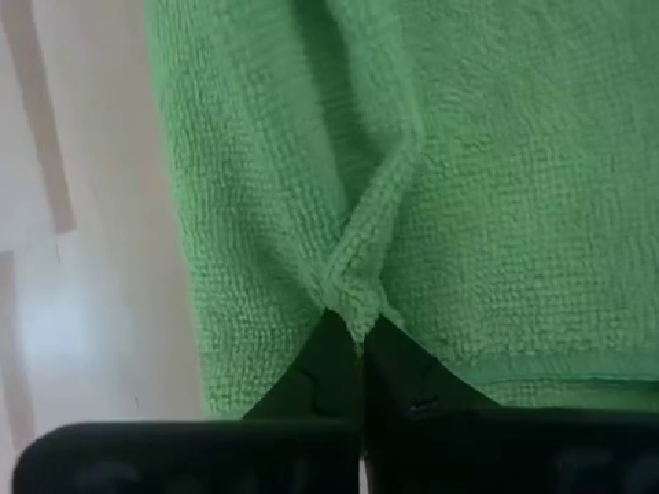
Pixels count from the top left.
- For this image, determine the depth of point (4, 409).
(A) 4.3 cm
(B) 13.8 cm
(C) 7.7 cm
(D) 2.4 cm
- B
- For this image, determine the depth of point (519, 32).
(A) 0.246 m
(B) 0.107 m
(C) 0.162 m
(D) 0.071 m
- B
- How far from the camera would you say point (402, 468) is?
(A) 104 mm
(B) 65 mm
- B
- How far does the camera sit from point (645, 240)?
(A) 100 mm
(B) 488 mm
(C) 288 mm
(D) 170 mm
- A
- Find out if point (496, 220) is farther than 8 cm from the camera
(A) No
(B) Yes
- B
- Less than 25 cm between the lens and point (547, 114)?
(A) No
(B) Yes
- B
